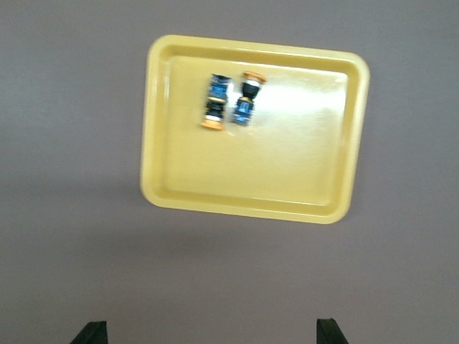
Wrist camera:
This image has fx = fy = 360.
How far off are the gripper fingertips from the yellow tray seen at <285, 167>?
approx. 17.3 inches
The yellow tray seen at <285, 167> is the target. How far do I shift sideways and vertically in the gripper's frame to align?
right by 3.8 inches, then up by 2.3 inches
